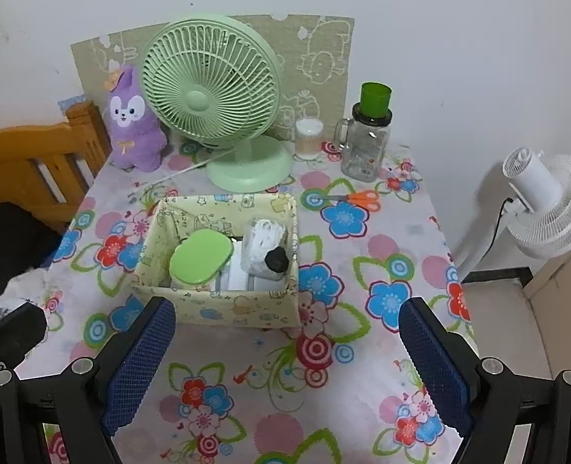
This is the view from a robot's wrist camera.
In this picture, how far from the camera is the black cap at (276, 259) (millimeters)?
Answer: about 387 mm
Please tell me the depth of the purple plush rabbit at (134, 120) as seen from the camera. (Unit: millimeters)
Answer: about 535 mm
What's nearer the camera in this picture, the cotton-swab tub at (308, 139) or the green-lidded case at (201, 256)?
Answer: the green-lidded case
Give an estimate of the distance between the purple plush rabbit at (134, 120) and the white floor fan at (547, 204). (Unit: millimeters)
Answer: about 933 mm
delta depth the white floor fan at (547, 204) vs the green desk fan at (213, 98) (millimeters)?
Answer: about 168 mm
Estimate the distance from the camera to the pale yellow patterned storage box at (232, 305). (Unit: millimeters)
Answer: about 341 mm
